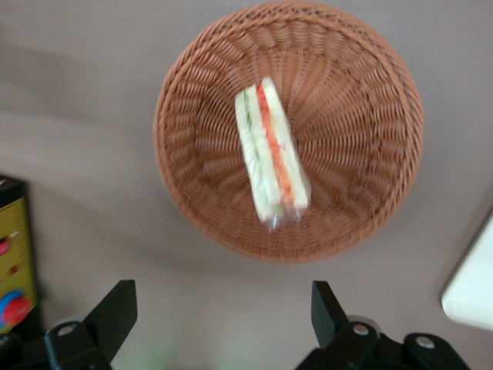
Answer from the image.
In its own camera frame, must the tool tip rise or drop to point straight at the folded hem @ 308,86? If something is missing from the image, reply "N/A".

N/A

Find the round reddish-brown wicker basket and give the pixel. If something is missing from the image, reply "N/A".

177,139

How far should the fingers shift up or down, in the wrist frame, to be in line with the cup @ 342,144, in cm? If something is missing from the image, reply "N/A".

N/A

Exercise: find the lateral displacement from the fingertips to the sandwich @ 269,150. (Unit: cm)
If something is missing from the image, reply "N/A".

For the sandwich @ 269,150: 3.4 cm to the right.

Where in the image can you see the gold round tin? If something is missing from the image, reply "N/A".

N/A

